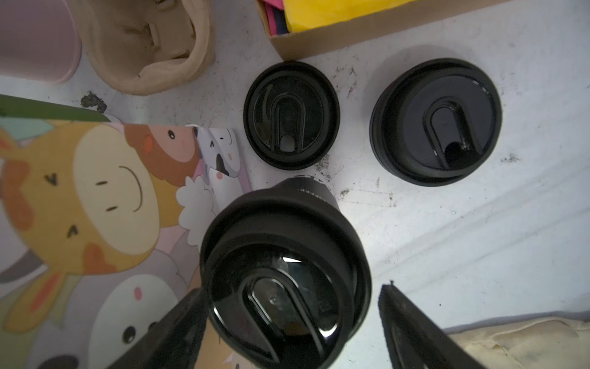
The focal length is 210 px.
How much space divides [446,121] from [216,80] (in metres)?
0.196

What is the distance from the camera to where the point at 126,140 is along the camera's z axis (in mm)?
100

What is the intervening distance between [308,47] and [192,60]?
0.283ft

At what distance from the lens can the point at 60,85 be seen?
0.228m

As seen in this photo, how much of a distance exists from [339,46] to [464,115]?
0.105 meters

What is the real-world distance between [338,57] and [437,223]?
16.8 centimetres

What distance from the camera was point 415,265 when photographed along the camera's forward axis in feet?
0.672

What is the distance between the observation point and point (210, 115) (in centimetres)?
20.7

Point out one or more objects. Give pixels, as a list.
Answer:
- takeout coffee (287, 255)

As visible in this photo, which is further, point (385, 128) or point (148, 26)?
point (148, 26)

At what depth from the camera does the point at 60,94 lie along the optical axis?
0.756 ft

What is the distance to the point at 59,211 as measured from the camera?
0.072m

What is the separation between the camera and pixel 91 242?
0.079 m

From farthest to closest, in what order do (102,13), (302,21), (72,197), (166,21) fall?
1. (166,21)
2. (102,13)
3. (302,21)
4. (72,197)

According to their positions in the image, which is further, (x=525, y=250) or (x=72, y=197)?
(x=525, y=250)

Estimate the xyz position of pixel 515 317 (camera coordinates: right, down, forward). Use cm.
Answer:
(21.6, 12.5, 20.0)

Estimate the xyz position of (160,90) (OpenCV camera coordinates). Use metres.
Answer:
(-0.101, -0.064, 0.161)

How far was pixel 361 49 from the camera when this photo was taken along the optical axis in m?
0.174
